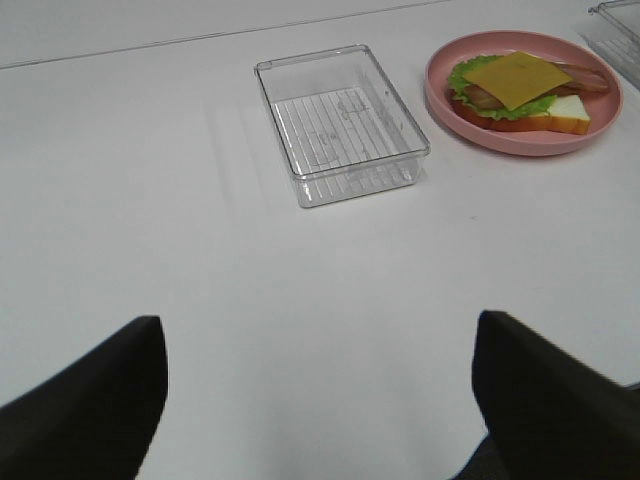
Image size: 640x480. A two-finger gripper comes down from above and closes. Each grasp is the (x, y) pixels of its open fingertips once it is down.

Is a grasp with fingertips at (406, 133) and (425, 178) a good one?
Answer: No

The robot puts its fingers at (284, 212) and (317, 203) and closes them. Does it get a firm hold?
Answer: No

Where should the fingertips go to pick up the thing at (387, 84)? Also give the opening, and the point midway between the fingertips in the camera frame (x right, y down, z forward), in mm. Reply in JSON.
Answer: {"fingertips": [[365, 113], [409, 105]], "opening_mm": 51, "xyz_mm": [76, -118, 537]}

